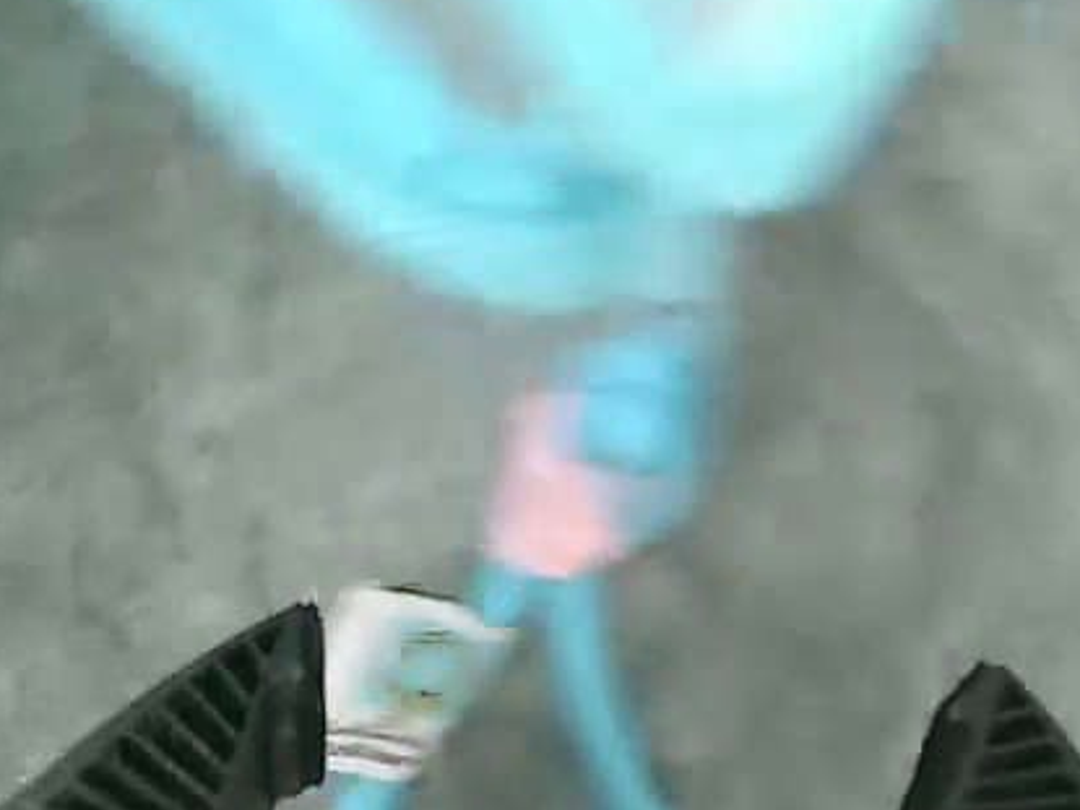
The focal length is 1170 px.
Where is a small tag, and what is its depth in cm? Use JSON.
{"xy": [409, 657], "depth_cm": 17.3}
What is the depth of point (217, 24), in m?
0.167
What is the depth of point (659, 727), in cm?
17.7
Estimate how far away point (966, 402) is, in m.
0.183
